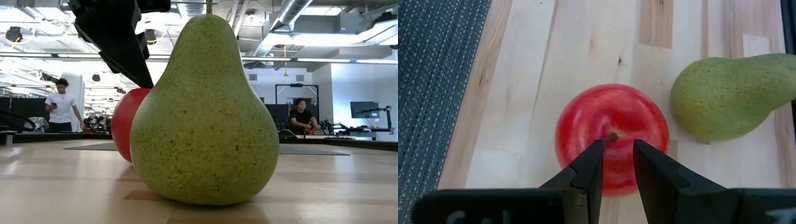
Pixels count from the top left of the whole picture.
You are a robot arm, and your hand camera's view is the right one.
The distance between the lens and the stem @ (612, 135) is 5.1 in.
